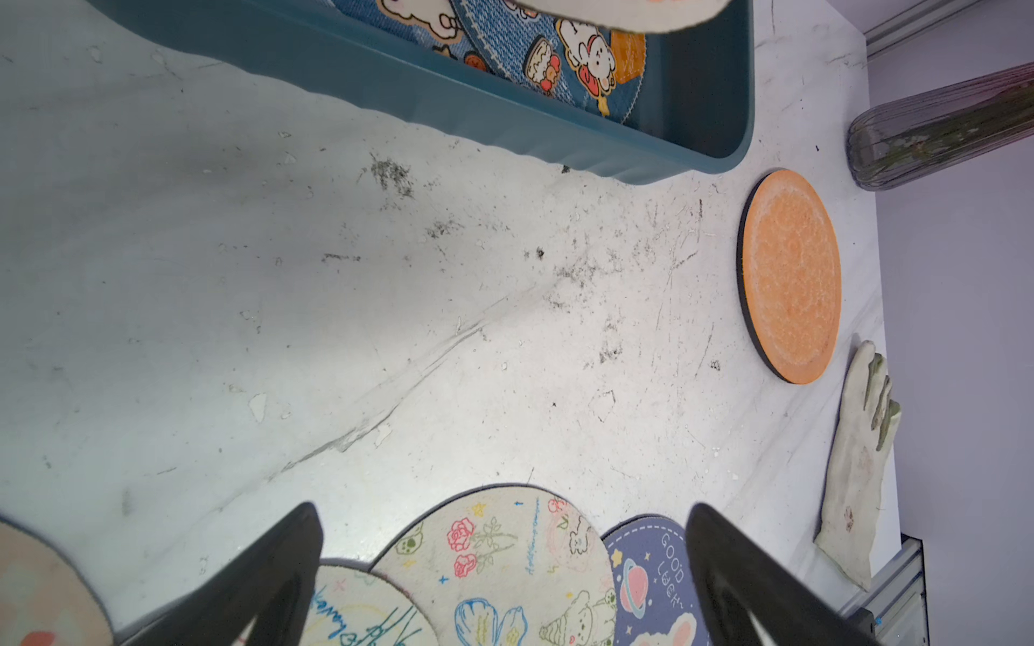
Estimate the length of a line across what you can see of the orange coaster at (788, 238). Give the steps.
Real size ≈ 21.2 cm
Edge pixels: (785, 170), (794, 383)
Size in pixels = sqrt((794 - 785)^2 + (383 - 170)^2) = 213 px
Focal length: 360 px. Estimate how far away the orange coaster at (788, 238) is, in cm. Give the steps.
Distance = focal length * real size / size in pixels = 360 * 21.2 / 213 = 35.8 cm
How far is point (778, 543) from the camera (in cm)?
35.6
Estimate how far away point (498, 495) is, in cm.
21.1
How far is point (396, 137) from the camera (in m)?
0.195
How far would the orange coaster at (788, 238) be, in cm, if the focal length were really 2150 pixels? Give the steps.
Distance = focal length * real size / size in pixels = 2150 * 21.2 / 213 = 214.0 cm
